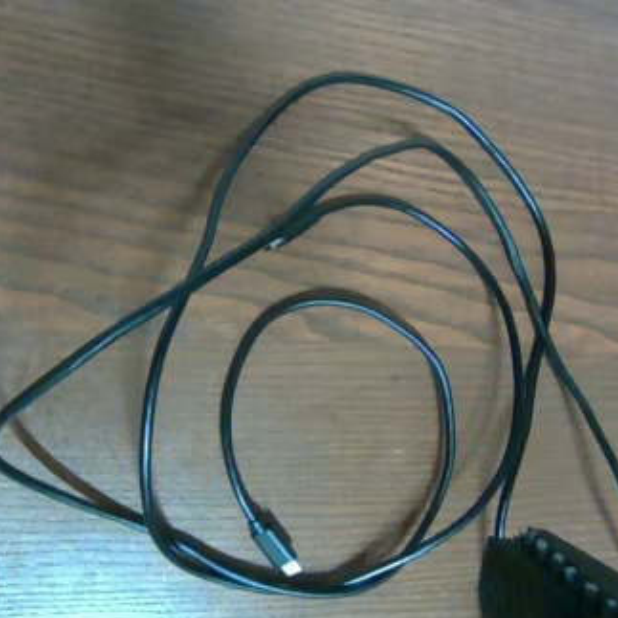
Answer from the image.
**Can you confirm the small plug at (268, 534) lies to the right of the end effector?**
yes

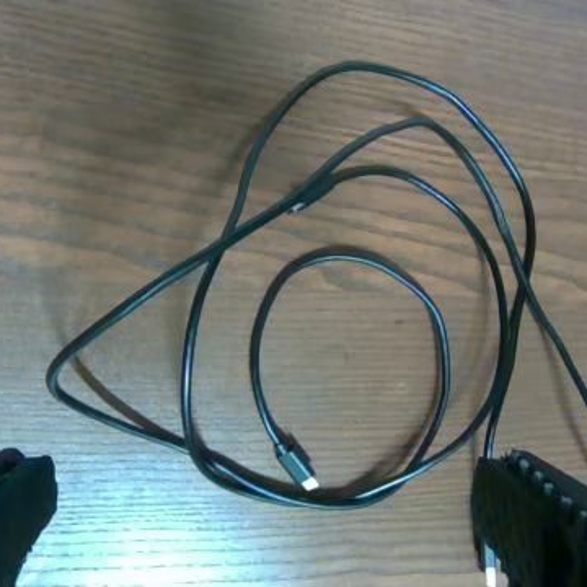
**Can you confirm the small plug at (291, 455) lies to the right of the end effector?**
yes

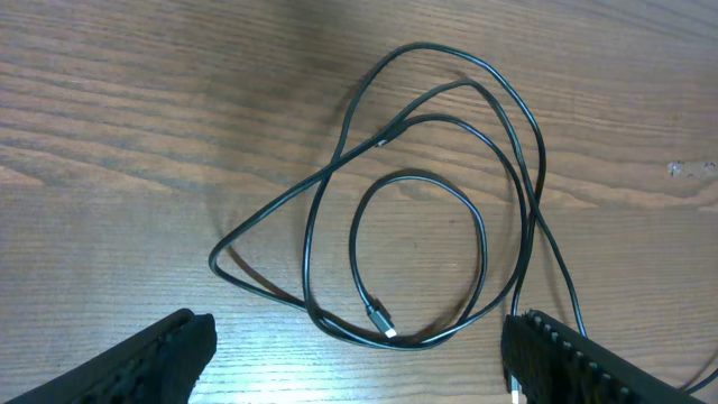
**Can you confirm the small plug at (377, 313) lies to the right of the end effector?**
yes

